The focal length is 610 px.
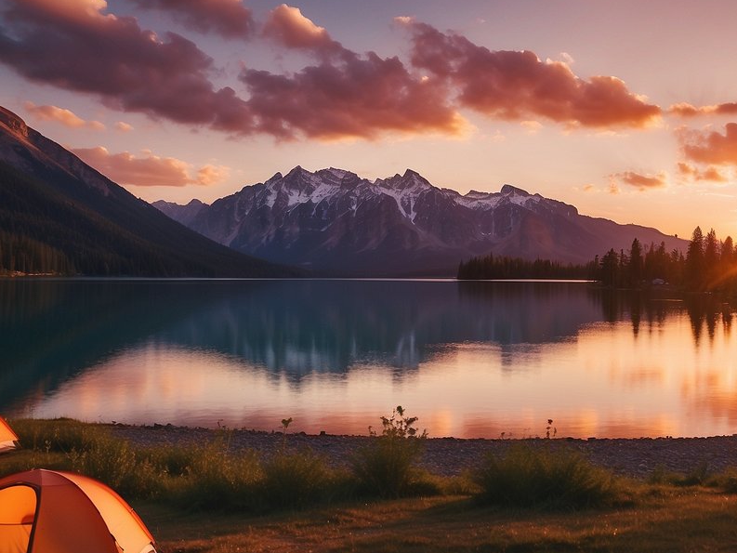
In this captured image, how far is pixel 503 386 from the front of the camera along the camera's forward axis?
4156 cm

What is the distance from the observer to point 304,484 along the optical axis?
16008mm

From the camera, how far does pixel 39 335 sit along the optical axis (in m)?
68.1

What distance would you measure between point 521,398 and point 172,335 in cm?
4730

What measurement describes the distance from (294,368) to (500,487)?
36.9 meters

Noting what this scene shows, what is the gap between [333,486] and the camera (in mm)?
16609

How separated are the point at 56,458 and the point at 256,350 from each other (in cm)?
4136

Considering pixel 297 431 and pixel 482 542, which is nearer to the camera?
pixel 482 542

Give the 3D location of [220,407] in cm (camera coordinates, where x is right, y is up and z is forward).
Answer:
(-839, -756, 3762)

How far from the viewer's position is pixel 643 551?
10.2 metres

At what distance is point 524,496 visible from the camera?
1444 cm

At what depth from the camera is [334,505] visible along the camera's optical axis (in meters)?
15.7

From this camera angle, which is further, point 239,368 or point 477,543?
point 239,368

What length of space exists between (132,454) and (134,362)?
116ft

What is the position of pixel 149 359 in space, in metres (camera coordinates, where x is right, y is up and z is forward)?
(-18.09, -6.85, 54.85)

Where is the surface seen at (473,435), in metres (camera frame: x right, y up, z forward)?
(5.06, -7.53, 29.24)

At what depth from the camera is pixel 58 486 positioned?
11.7m

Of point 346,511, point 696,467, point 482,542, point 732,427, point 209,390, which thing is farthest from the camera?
point 209,390

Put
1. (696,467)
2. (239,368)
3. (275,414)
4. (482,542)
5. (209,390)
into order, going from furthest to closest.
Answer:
(239,368), (209,390), (275,414), (696,467), (482,542)

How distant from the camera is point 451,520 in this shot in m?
13.5

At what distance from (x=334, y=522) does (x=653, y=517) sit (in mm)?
6799

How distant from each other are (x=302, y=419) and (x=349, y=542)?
72.3ft

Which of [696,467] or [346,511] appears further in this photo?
[696,467]
